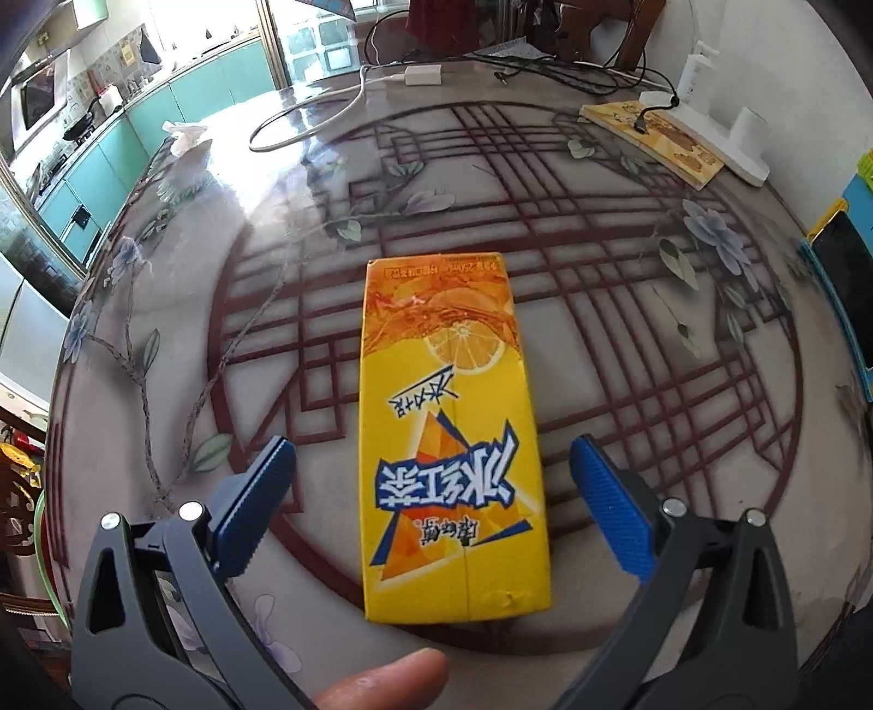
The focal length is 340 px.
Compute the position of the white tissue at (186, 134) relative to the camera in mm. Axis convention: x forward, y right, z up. (282, -325, 272)
